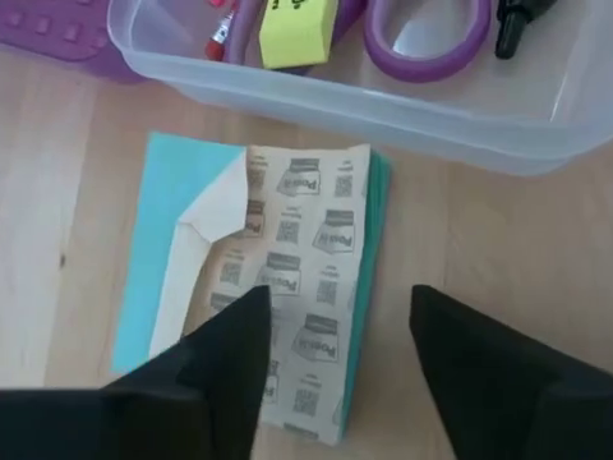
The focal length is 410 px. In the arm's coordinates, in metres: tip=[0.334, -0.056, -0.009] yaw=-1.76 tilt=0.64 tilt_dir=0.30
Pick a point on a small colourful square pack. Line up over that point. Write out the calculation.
Small colourful square pack: at (276, 288)
Going straight down, the gripper lands at: (344, 305)
Gap right in the picture ≈ -0.016 m
Gap up in the picture ≈ 0.004 m
Picture right, in the arm's axes = (cos(yaw), sin(yaw)) = (cos(-1.76), sin(-1.76)) = (-0.188, -0.982)
Picture up, in the arm's axes = (-sin(yaw), cos(yaw)) = (0.982, -0.188)
Move = gap right × picture right + gap up × picture up = -0.016 × (-0.188, -0.982) + 0.004 × (0.982, -0.188) = (0.007, 0.015) m
Goal = tip + move = (0.334, -0.056) + (0.007, 0.015) = (0.341, -0.041) m
Length of the move = √(0.007² + 0.015²) = 0.017 m
Lined up before the move (within 0.02 m)? 0.017 < 0.02, so yes
